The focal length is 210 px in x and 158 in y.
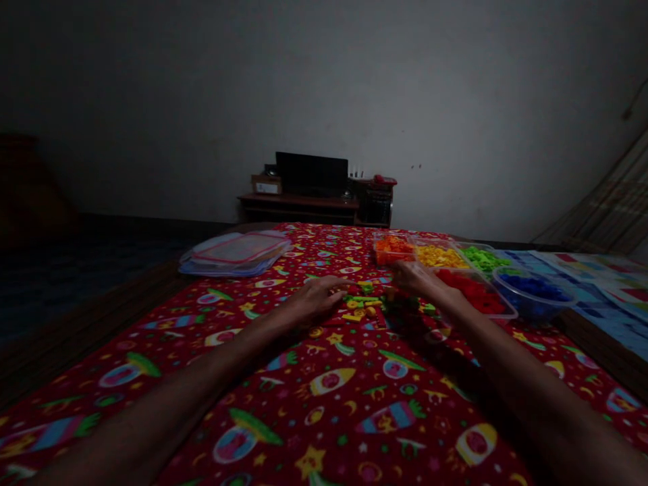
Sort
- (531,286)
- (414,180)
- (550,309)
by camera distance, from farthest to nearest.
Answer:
(414,180)
(531,286)
(550,309)

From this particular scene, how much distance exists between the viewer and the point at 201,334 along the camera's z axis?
1.204 ft

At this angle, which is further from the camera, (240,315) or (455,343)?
(240,315)

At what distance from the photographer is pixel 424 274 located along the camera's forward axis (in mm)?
302

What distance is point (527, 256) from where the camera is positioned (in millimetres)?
1133

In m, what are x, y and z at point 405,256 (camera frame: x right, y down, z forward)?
(0.201, 0.044, 0.494)

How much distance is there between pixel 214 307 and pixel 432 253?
48.3 cm

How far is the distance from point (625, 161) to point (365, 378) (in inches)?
105.20

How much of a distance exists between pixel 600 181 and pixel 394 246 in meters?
2.52

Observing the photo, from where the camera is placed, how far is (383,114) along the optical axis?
5.272 ft

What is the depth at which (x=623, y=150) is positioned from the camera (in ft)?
3.59

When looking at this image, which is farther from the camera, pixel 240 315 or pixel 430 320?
pixel 240 315

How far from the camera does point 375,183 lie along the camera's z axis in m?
1.61

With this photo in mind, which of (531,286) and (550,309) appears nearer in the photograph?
(550,309)

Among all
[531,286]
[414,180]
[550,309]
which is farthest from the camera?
[414,180]

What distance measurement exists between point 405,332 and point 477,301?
0.15 m

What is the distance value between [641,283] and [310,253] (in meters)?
1.97

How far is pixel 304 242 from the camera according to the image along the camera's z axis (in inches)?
27.40

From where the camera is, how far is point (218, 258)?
532 millimetres

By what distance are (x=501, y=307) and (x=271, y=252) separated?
1.666 feet

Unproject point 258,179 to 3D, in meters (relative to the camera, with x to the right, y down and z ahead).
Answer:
(-0.418, -0.576, 1.681)

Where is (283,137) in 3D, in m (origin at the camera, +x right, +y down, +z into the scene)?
(-0.260, -1.015, 1.728)

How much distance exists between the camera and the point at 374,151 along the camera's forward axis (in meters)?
1.69
